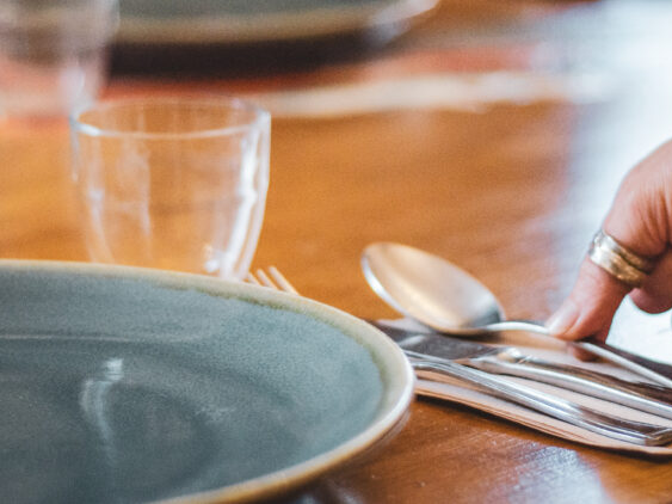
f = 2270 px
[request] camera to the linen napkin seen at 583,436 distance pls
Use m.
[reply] 0.814
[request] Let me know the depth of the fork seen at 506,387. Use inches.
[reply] 33.2
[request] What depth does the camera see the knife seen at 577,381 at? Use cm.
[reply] 85.0
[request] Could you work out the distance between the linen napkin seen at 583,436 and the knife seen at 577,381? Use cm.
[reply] 3.9
